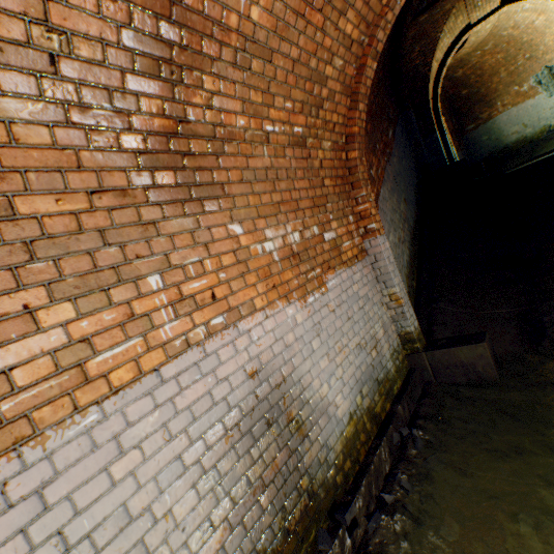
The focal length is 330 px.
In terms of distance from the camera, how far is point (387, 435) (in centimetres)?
310

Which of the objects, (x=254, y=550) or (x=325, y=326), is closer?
(x=254, y=550)

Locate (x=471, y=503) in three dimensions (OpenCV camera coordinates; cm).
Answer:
(159, 185, 254)

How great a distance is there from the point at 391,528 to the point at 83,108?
332 cm

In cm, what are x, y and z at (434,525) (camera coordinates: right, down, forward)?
(122, 192, 241)

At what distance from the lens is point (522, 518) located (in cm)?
227

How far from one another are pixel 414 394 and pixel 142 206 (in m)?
3.59

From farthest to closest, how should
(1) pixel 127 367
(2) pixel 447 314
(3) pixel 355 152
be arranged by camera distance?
1. (2) pixel 447 314
2. (3) pixel 355 152
3. (1) pixel 127 367

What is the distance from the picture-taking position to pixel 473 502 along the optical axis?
2.55 metres

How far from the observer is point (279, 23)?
2.52 metres

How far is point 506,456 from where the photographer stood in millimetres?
2899

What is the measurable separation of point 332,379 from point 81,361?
79.9 inches

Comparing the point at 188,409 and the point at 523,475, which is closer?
the point at 188,409

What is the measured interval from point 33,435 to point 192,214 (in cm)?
137

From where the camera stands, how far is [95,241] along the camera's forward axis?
5.39 ft

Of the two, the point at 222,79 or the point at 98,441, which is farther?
the point at 222,79

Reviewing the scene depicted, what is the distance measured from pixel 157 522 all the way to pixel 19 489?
617 millimetres

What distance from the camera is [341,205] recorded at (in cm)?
389

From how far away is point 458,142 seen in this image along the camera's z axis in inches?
605

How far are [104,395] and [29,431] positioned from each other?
288mm

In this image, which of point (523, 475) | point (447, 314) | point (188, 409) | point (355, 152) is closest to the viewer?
point (188, 409)

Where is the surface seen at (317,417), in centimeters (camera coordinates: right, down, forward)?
(33, 113, 258)

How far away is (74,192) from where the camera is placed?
1.59m
